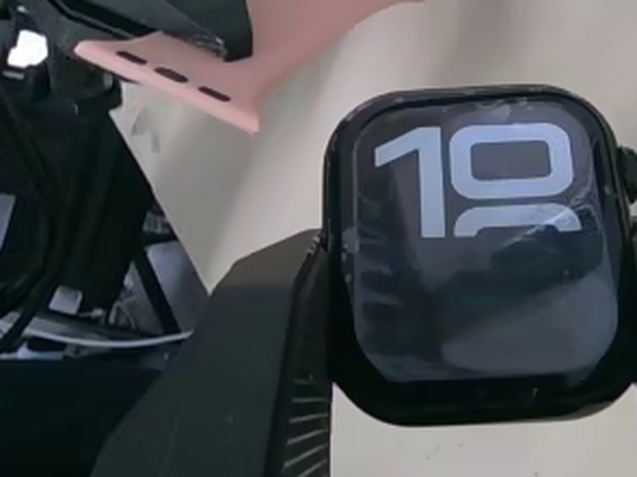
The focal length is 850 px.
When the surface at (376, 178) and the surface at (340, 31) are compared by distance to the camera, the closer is the surface at (376, 178).
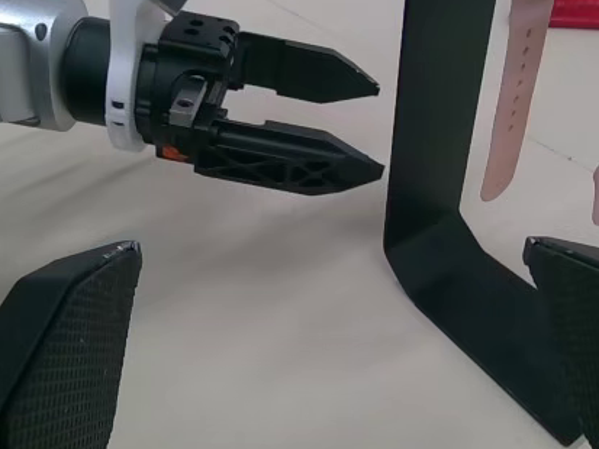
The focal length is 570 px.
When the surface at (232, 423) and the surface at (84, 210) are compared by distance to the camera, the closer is the surface at (232, 423).
